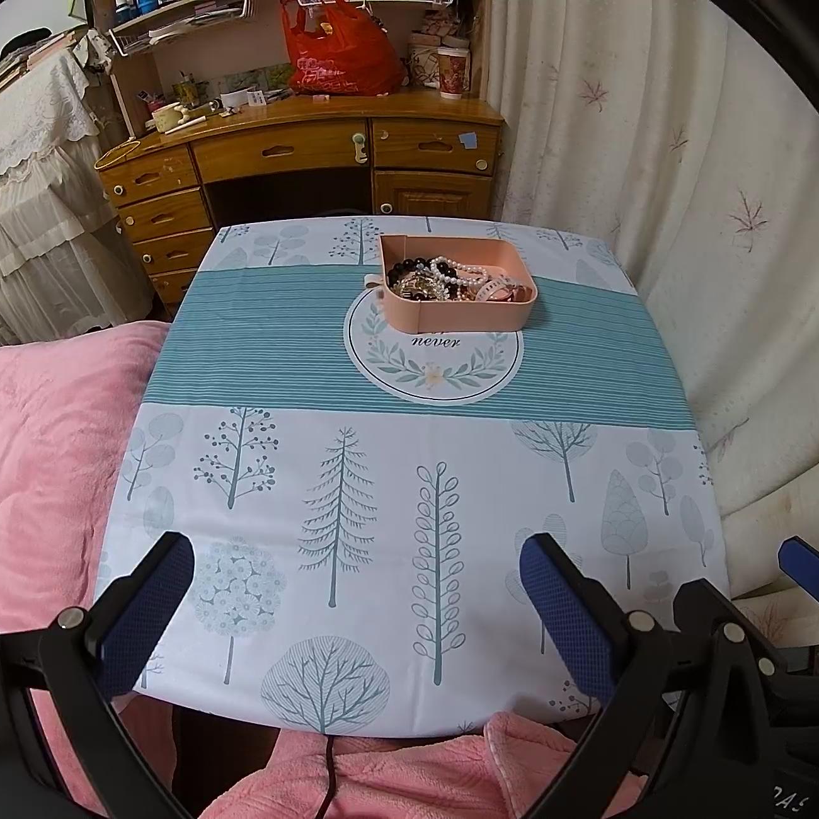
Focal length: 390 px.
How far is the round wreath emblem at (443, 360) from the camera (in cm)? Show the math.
Real size ≈ 19.2 cm
Edge pixels: (343, 330), (510, 381)
Apparent size = √((510 − 343)² + (381 − 330)²) = 175 px
Depth = focal length × real size ÷ apparent size = 390 × 19.2 ÷ 175 = 42.8 cm
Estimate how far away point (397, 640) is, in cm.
27.2
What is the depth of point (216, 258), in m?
0.526
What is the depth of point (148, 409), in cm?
39.7
